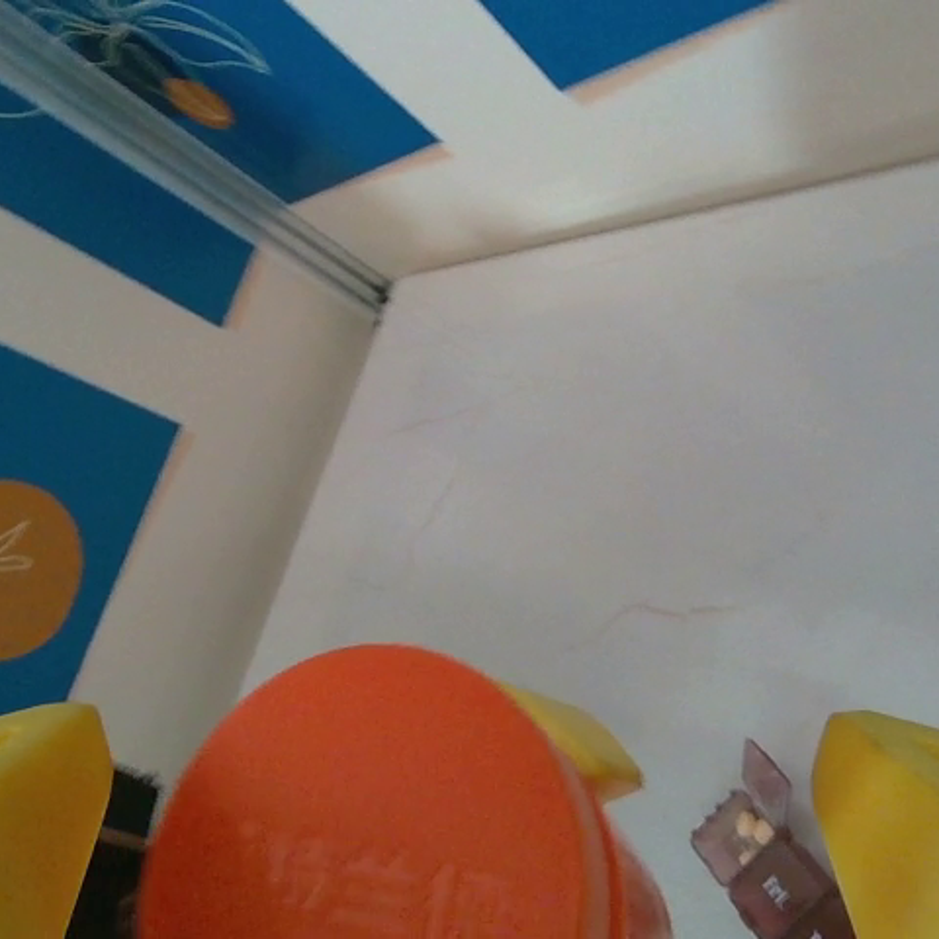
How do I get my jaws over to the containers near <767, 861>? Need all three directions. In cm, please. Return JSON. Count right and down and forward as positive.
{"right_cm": 14.1, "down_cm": 24.2, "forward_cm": 16.1}
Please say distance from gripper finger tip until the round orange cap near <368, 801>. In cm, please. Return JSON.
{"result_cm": 1.9}
